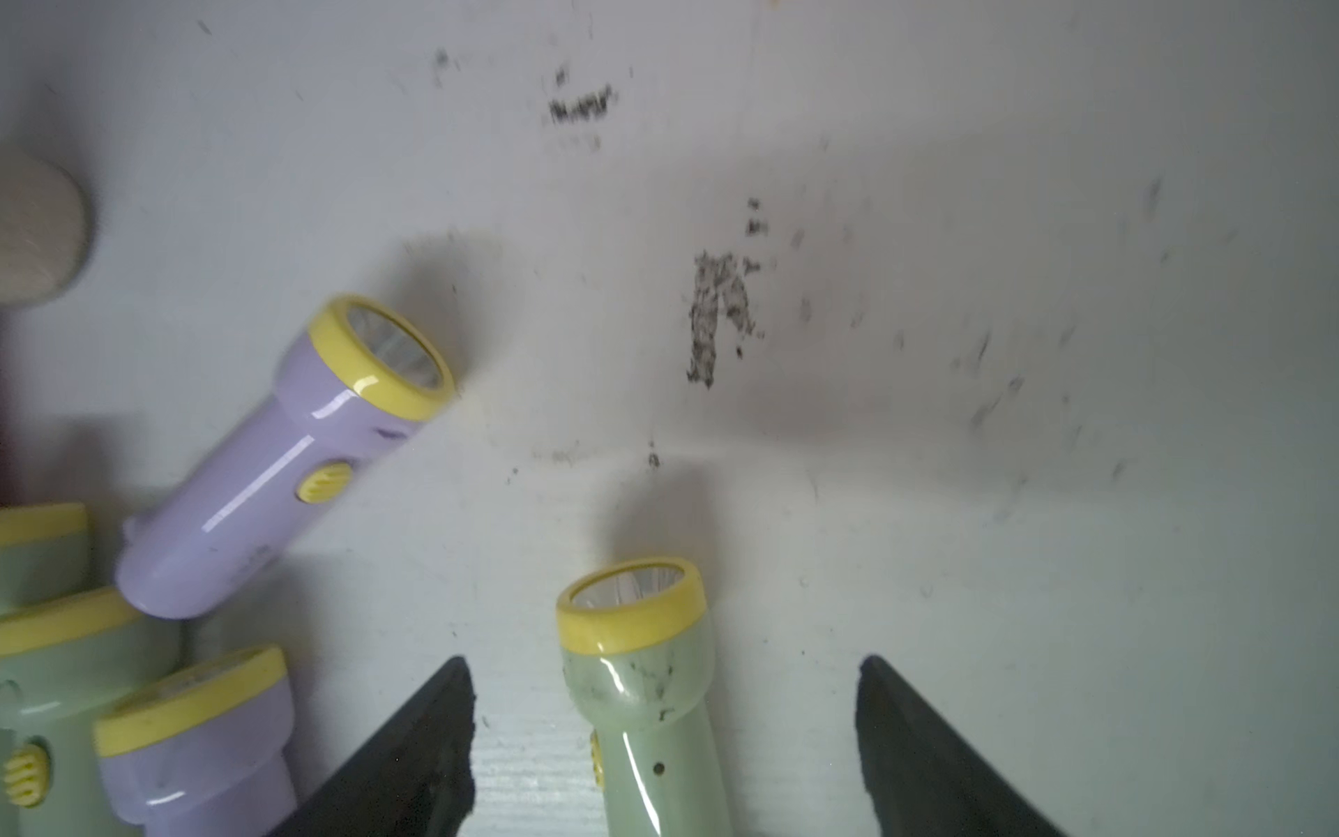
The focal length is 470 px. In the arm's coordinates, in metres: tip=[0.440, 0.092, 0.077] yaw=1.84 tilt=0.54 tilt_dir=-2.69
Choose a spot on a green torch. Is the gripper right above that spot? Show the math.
Green torch: at (646, 702)
Where the gripper would land: (684, 612)
Gap right in the picture ≈ -0.010 m
Gap up in the picture ≈ -0.023 m
Picture right, in the arm's axes = (cos(yaw), sin(yaw)) = (cos(1.84), sin(1.84)) = (-0.266, 0.964)
Picture up, in the arm's axes = (-sin(yaw), cos(yaw)) = (-0.964, -0.266)
Move = gap right × picture right + gap up × picture up = -0.010 × (-0.266, 0.964) + (-0.023) × (-0.964, -0.266) = (0.025, -0.004) m
Target = tip + move = (0.440, 0.092) + (0.025, -0.004) = (0.465, 0.088) m
Length of the move = √(0.025² + (-0.004)²) = 0.025 m
Lined up (within 0.02 m)? 0.025 ≥ 0.02, so no
